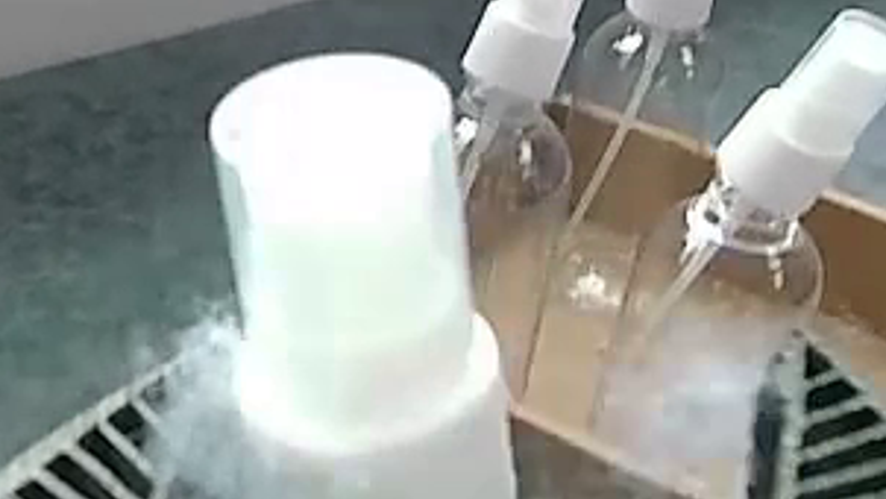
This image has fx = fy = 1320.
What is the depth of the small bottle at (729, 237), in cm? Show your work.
Actual size ≈ 3.6 cm
Edges: (670, 215), (821, 272)
Apparent size = sqrt((821 - 670)^2 + (272 - 215)^2) = 161 px
Distance = focal length * actual size / apparent size = 1320 * 3.6 / 161 = 29.5 cm
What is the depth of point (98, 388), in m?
0.378
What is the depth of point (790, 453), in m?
0.108
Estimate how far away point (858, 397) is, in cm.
11.1
